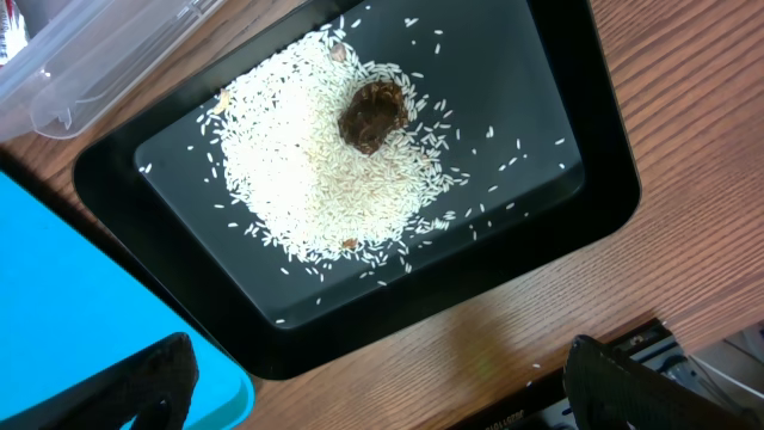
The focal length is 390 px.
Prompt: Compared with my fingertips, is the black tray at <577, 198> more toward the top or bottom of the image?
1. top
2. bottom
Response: 1.

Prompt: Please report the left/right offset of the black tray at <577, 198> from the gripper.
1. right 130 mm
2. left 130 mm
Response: 1.

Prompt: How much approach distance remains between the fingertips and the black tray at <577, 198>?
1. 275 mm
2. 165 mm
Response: 2.

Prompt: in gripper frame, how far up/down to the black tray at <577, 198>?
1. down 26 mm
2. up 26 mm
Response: 1.

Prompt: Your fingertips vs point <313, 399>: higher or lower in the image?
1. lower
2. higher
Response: 2.

